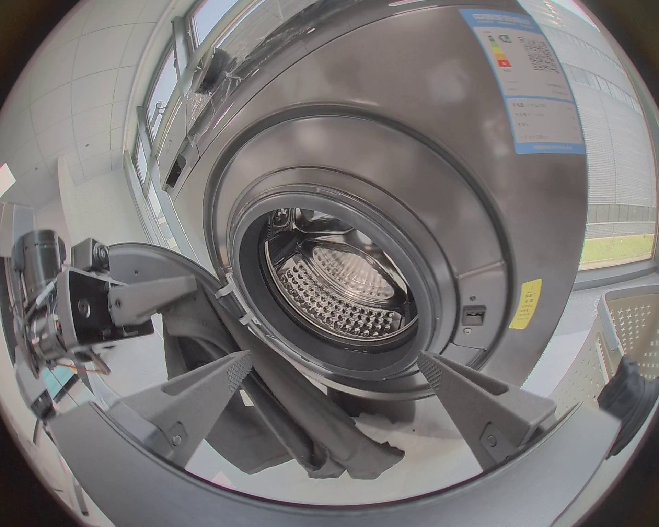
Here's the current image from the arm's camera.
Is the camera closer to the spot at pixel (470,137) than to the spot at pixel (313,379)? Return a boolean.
True
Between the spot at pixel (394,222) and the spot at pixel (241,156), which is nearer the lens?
The spot at pixel (394,222)
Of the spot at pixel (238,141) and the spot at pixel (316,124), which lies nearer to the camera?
The spot at pixel (316,124)
